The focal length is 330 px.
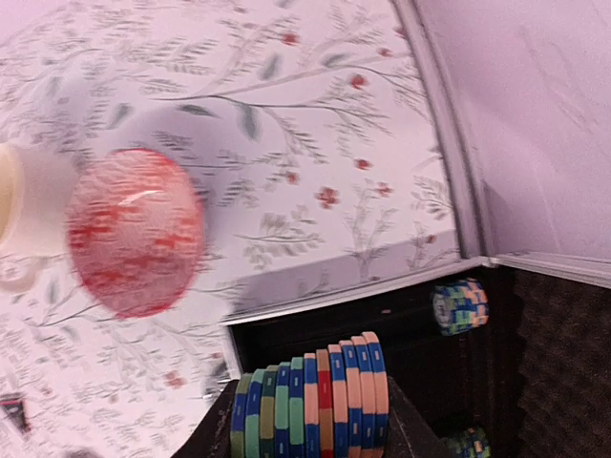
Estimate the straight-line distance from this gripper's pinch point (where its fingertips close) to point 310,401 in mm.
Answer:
26

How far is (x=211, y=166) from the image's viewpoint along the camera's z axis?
0.846ft

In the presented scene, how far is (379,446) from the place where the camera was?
0.218 feet

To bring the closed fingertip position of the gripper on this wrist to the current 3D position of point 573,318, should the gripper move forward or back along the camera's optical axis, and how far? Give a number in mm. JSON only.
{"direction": "forward", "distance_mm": 44}

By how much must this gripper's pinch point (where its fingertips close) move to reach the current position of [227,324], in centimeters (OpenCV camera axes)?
(-5.8, 1.7, 12.7)

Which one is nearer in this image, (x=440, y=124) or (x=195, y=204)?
(x=195, y=204)

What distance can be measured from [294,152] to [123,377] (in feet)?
0.853

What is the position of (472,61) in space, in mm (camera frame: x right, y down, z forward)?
(152, -153, 248)

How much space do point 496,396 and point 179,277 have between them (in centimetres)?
26.4

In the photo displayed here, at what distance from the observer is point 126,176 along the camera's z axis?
0.725 feet

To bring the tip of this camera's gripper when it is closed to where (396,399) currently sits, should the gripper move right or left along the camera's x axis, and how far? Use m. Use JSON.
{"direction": "right", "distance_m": 0.021}

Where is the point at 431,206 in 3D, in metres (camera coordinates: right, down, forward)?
(0.102, -0.017, 0.255)

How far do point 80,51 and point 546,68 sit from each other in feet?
1.437

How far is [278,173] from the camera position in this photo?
257 mm

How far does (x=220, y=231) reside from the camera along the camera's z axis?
0.256 m

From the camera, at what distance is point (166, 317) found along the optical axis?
254 millimetres

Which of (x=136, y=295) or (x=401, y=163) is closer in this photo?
(x=136, y=295)

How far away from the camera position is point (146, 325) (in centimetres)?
25.3

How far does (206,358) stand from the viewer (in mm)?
252

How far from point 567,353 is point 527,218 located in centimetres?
12.3

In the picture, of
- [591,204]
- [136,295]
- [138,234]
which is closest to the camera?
[591,204]

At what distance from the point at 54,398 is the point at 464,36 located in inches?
22.35

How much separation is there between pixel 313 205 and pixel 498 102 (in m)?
0.183

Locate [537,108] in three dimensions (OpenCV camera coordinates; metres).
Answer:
(0.168, -0.086, 0.185)

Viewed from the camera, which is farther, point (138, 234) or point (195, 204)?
point (138, 234)

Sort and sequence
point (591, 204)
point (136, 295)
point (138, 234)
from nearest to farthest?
point (591, 204), point (136, 295), point (138, 234)

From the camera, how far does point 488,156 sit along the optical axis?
25.8cm
